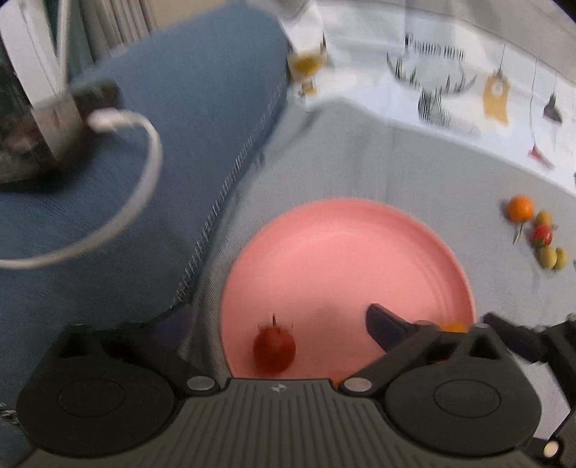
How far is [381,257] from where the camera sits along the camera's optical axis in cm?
22.1

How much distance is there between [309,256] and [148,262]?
13.0 centimetres

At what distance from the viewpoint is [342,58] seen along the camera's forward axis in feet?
1.348

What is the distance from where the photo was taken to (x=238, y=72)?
0.761 ft

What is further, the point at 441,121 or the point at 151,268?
the point at 441,121

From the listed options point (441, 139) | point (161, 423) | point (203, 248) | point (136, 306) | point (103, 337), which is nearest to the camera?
point (161, 423)

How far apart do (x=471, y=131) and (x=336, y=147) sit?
0.868 feet

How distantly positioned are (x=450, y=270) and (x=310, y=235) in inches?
5.04

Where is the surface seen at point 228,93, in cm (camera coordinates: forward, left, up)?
(21.7, 4.9, 13.6)

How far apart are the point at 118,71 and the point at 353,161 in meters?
0.263

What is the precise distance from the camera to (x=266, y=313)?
198mm

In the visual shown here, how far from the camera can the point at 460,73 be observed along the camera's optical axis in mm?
346

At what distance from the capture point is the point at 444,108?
1.189 ft

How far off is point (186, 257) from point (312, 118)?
263mm

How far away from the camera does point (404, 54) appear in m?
0.378

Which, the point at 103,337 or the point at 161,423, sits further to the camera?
the point at 103,337

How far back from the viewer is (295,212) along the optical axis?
22.9 cm

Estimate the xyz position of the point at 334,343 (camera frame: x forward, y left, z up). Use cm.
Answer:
(18.7, -4.0, -7.7)

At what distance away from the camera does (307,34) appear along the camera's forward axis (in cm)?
33.4

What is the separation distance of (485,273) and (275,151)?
0.881 ft

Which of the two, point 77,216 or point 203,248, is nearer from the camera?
point 77,216

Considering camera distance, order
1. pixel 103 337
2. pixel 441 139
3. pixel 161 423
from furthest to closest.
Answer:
pixel 441 139 → pixel 103 337 → pixel 161 423

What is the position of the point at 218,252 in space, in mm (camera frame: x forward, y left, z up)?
(213, 51, -10)
